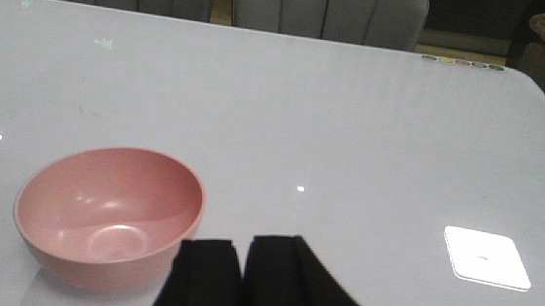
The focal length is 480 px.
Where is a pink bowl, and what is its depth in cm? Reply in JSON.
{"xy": [105, 215], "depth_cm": 40.0}
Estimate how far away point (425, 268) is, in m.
0.40
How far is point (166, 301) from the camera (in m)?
0.10
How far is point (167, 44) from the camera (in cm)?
78.7
